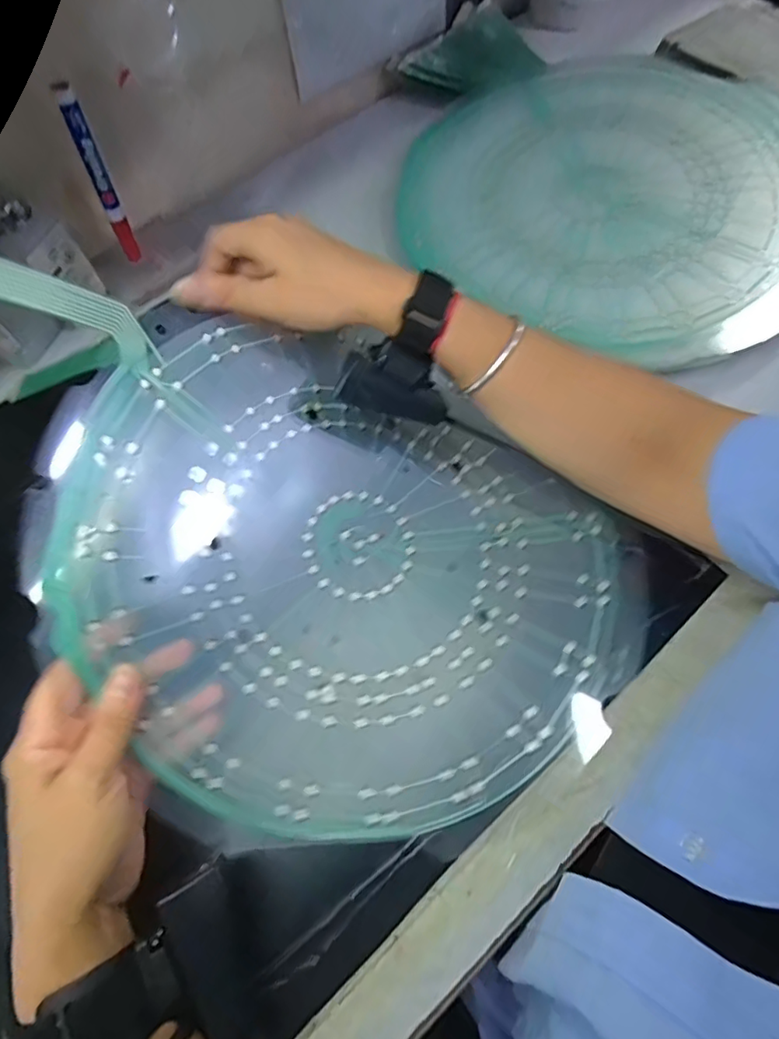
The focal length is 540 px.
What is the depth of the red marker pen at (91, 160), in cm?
44.7
